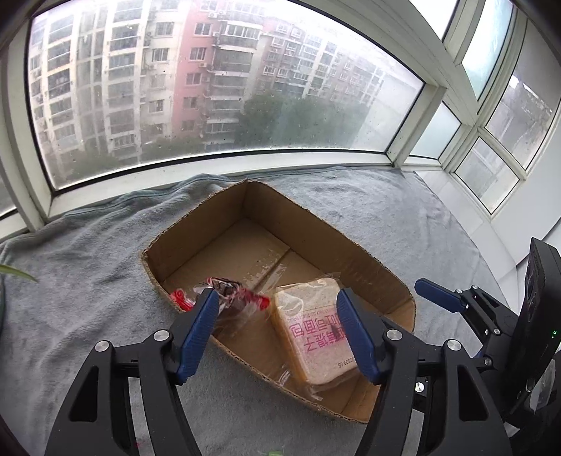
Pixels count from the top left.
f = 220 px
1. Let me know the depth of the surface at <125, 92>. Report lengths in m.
roughly 0.185 m
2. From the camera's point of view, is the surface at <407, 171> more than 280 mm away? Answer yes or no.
yes
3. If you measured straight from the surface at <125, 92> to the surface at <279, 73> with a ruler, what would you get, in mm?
roughly 226 mm
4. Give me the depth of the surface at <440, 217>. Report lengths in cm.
roughly 52.3 cm
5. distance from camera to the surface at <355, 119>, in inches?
roughly 17.6 in
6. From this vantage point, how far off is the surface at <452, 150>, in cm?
roughly 88.6 cm
